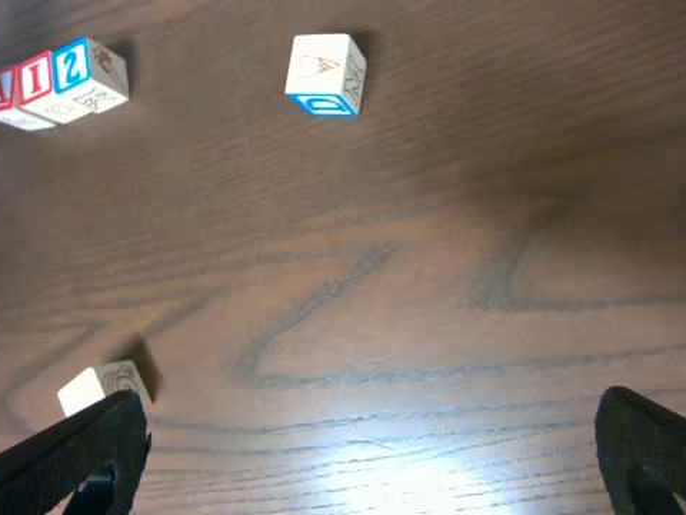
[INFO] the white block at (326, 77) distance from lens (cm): 22.3
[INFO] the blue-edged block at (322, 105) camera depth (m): 0.237
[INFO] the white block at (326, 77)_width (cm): 3.8
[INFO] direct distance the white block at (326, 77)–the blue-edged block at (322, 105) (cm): 1.7
